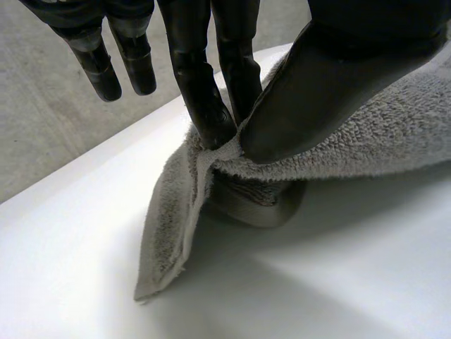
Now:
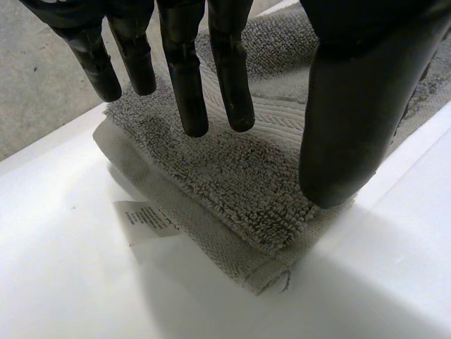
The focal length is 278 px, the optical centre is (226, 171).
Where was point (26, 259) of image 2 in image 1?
out of view
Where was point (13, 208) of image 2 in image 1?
out of view
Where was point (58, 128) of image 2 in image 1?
out of view
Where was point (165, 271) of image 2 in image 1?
out of view
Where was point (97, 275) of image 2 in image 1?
out of view
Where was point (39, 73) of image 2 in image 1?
out of view
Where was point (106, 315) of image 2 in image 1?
out of view
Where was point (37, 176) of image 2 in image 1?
out of view
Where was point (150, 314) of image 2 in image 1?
out of view
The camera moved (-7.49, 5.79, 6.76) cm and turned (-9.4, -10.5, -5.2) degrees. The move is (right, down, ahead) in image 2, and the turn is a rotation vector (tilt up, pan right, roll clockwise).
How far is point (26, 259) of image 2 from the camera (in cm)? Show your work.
Match in image 1: out of view, so can't triangulate
Estimated depth ≈ 16.5 cm
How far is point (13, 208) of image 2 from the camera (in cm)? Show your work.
Match in image 1: out of view, so can't triangulate
Estimated depth ≈ 24.9 cm
